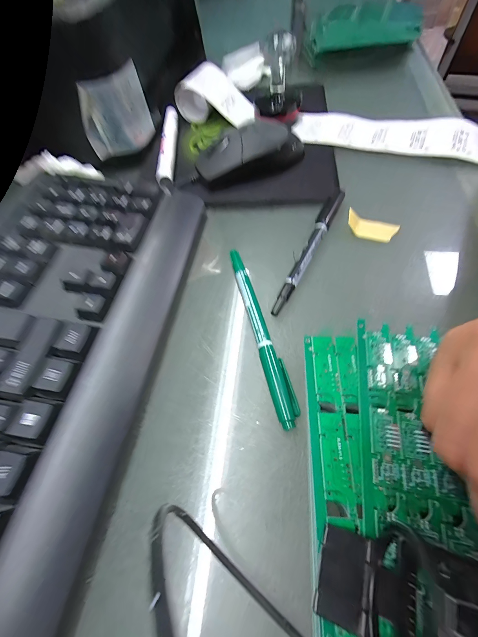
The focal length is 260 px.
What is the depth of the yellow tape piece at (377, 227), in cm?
22.3
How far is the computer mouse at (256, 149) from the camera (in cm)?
26.4
